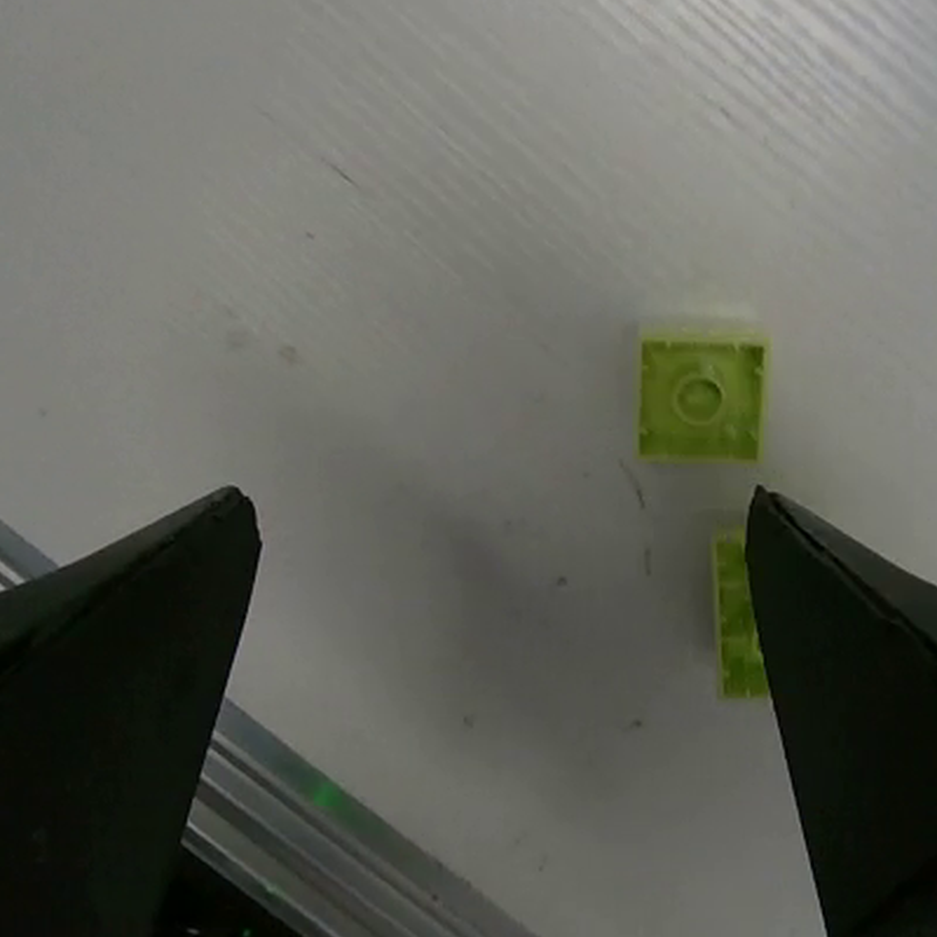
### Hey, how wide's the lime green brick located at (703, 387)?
~1 inch

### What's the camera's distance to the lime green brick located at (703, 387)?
~9 inches

